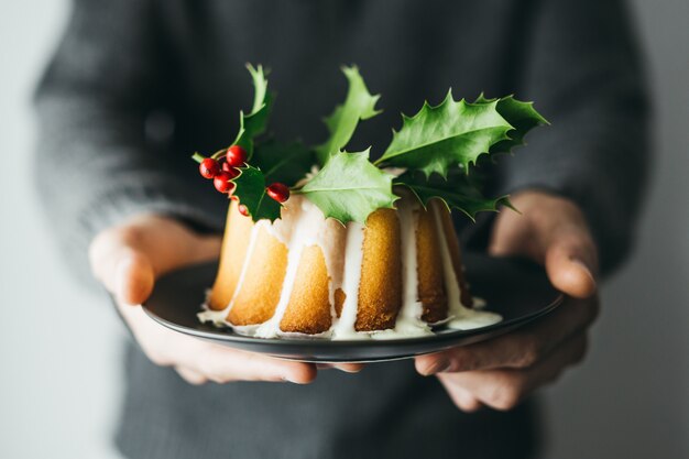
The longest visible dimension of the green leaf sprig at pixel column 408, row 151 is 6.7 inches.
Seen from the camera, the green leaf sprig at pixel column 408, row 151 lies at a depth of 19.3 inches.
